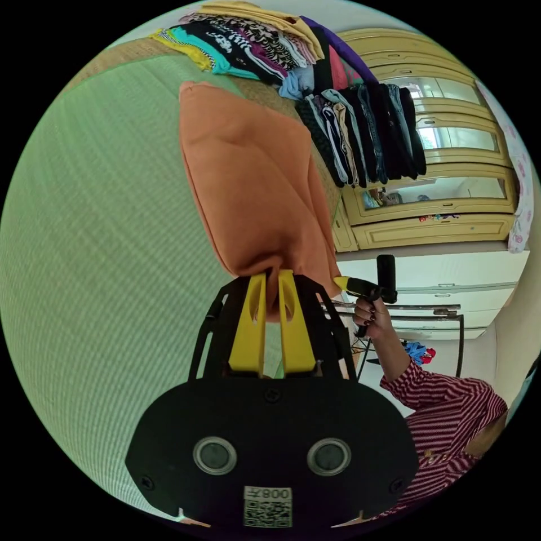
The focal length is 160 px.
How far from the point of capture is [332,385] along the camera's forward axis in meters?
0.05

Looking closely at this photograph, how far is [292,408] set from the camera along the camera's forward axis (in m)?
0.04

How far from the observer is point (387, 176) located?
0.45 meters

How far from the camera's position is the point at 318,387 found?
0.05 meters

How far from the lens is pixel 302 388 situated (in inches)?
1.92

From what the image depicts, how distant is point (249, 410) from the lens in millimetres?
42

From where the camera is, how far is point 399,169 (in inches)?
16.01

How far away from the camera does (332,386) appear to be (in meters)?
0.05
